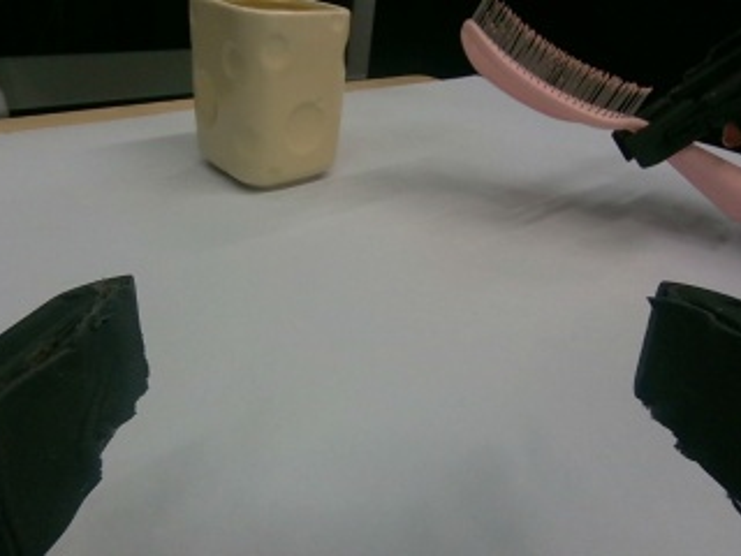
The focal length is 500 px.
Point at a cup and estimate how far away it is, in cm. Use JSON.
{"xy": [269, 42], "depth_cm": 28.4}
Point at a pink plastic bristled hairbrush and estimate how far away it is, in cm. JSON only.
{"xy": [538, 75], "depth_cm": 30.4}
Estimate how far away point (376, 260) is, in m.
0.282
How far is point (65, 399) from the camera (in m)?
0.067
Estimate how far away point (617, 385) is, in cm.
21.7
